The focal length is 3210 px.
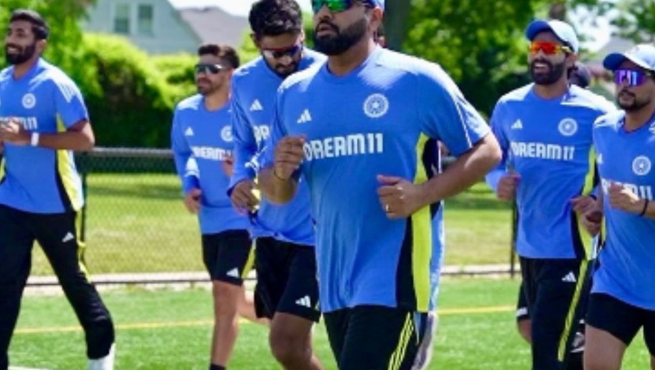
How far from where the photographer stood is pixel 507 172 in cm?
1678

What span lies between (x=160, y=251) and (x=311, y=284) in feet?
88.4

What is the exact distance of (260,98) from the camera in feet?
49.3

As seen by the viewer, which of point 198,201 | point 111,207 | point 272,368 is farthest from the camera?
point 111,207

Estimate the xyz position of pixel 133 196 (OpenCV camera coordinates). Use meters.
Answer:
(-2.93, 0.17, 48.35)

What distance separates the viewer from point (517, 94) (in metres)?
16.7

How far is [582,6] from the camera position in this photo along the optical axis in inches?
2944

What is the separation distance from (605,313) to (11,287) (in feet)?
19.2

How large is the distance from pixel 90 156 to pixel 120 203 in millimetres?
15477

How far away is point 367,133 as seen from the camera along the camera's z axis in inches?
454

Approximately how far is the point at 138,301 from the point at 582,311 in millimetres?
16416

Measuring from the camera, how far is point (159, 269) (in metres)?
38.4

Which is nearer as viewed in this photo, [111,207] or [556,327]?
[556,327]

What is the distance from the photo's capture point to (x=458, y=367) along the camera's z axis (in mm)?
23479

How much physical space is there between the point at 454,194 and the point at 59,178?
8417 mm

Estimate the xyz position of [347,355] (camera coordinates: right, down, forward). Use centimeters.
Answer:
(7, 61, 1155)

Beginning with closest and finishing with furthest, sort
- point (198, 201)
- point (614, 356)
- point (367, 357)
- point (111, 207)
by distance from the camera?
point (367, 357) → point (614, 356) → point (198, 201) → point (111, 207)

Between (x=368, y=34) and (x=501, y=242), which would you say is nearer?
(x=368, y=34)

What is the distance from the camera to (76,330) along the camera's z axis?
89.1ft

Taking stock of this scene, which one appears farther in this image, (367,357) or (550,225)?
(550,225)

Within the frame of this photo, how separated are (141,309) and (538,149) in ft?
49.2

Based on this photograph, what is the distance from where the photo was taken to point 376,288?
1153cm

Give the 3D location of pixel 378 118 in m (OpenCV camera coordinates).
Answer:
(0.18, -0.24, 11.51)
